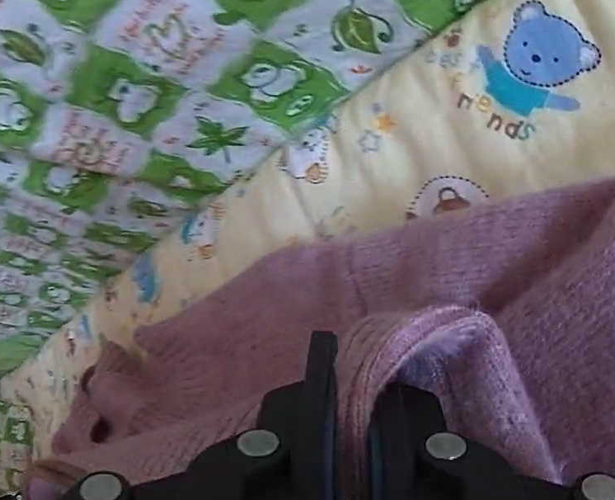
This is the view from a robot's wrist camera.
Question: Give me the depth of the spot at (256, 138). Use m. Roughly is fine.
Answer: 0.21

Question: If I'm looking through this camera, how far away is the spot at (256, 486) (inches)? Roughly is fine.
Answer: 3

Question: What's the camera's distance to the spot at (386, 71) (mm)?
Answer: 167

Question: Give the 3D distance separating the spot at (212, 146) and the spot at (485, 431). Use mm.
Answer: 168

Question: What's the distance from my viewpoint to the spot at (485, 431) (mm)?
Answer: 89

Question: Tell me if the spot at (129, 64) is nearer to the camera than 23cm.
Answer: yes

